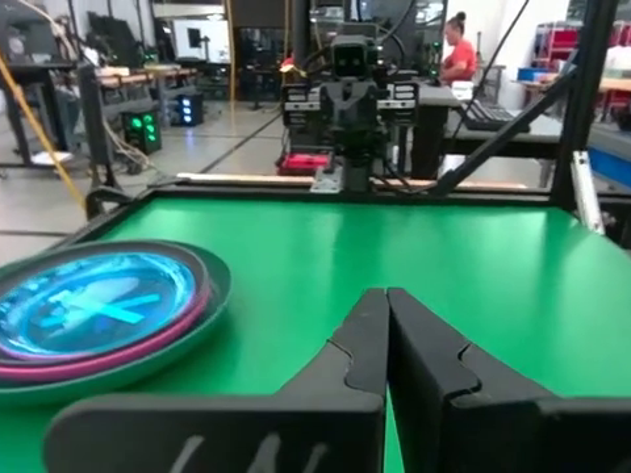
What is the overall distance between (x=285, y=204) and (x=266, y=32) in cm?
485.3

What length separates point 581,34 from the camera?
2.165 ft

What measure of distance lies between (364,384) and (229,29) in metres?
5.370

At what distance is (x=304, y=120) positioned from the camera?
59.0 centimetres

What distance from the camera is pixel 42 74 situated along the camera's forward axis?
350.1cm

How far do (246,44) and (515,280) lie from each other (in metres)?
5.191

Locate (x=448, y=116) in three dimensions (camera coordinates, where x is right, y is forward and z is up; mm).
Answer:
(355, 1107, 319)

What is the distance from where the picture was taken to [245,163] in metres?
3.815

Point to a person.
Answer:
(460,53)

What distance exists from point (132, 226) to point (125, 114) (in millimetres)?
4002

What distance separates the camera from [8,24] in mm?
3389

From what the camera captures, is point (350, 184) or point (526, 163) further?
point (526, 163)

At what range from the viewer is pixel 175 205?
2.533ft

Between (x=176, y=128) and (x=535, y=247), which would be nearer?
(x=535, y=247)

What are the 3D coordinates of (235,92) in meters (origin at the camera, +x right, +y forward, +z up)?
(-0.958, 5.271, 1.752)

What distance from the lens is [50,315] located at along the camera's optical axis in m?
0.381

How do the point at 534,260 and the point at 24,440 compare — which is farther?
the point at 534,260

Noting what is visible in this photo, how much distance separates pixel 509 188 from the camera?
80.9 cm

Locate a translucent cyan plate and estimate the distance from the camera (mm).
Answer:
[84, 302], 401 mm
